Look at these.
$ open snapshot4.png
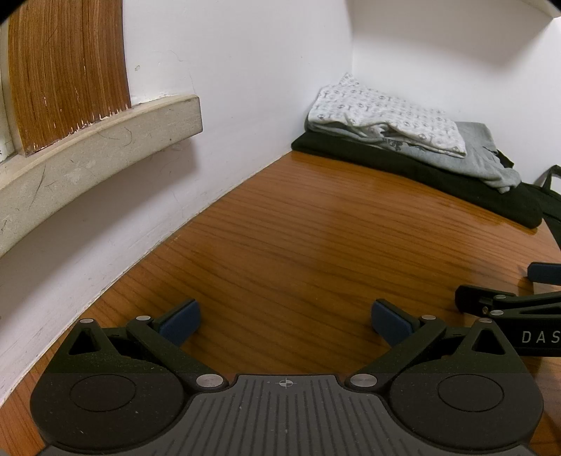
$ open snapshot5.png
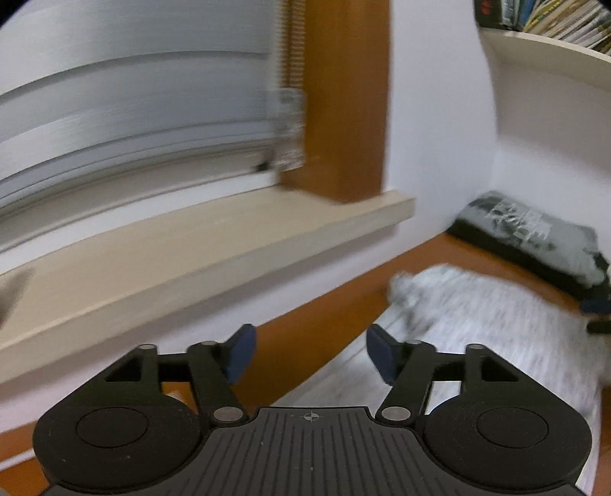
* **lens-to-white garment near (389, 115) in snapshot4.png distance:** 0.355 metres.
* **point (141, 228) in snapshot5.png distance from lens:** 0.238 metres.
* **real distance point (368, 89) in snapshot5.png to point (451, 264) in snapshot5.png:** 0.308 metres.
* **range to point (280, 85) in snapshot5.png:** 0.262 metres.
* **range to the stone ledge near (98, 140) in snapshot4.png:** 0.110 metres.
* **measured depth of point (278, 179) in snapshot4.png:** 0.304 metres.
